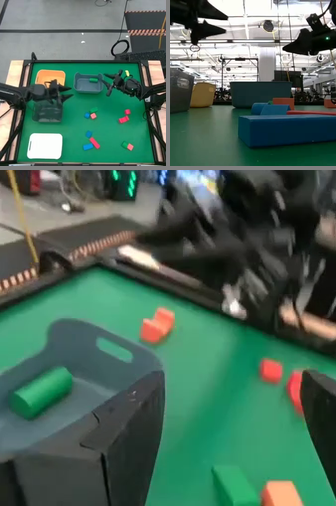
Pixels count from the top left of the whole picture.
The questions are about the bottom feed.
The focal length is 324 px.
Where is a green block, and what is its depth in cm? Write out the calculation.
Position in the image: (40, 390)
Edge pixels: (33, 379), (50, 406)
Size in pixels = sqrt((50 - 33)**2 + (406 - 379)**2) = 32 px
Actual size ~ 3.3 cm
Depth = focal length * actual size / size in pixels = 324 * 3.3 / 32 = 33.4 cm
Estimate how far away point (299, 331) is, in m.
0.667
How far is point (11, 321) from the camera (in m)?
0.470
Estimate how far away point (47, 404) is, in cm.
34.3
